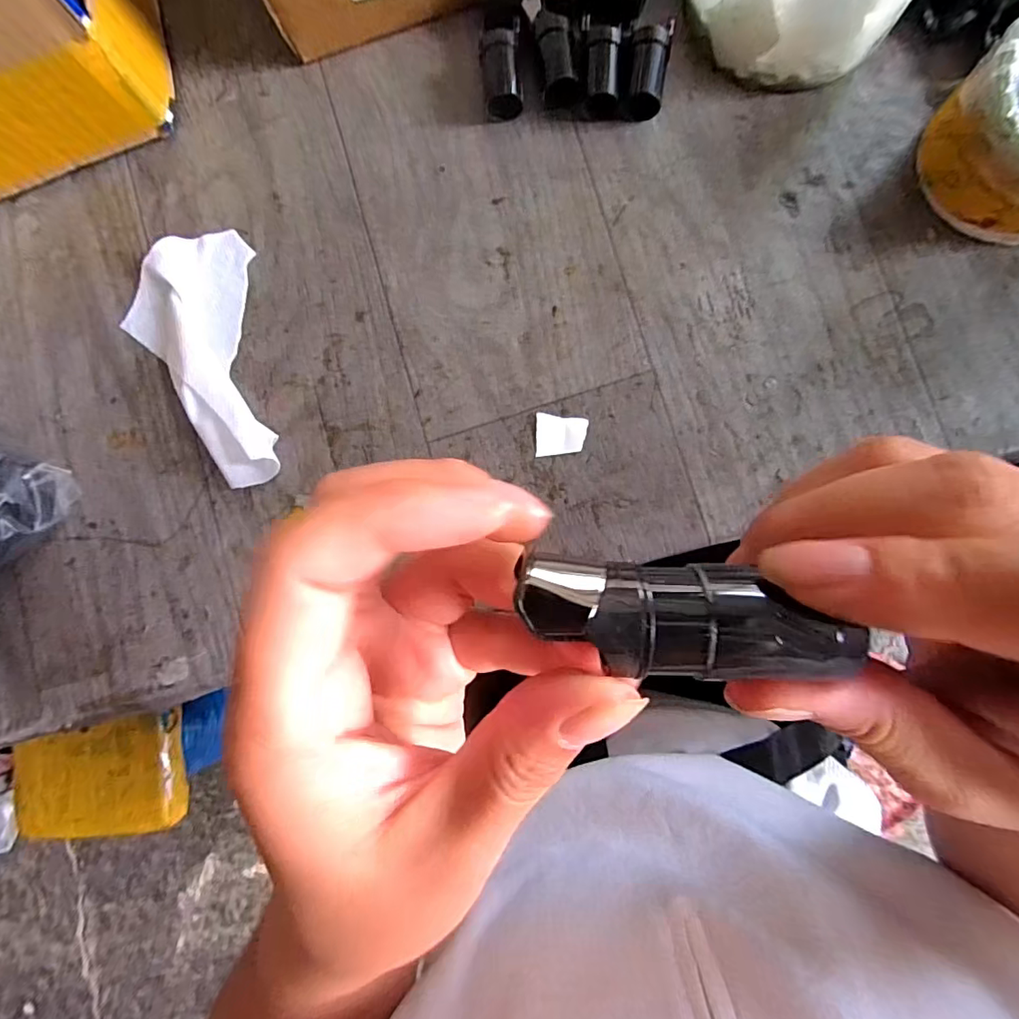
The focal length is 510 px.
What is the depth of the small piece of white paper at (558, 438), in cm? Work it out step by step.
Endpoints: (535, 435), (587, 435)
Real span ≈ 2.8 cm
Span in pixels = 587 − 535 = 52 px
Distance from the camera = focal length × real span / span in pixels = 510 × 2.8 / 52 = 27.5 cm
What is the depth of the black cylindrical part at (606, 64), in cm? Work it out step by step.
Endpoints: (605, 24), (599, 115)
Real span ≈ 4.9 cm
Span in pixels = √((605 − 599)² + (115 − 24)²) = 91 px
Distance from the camera = focal length × real span / span in pixels = 510 × 4.9 / 91 = 27.5 cm
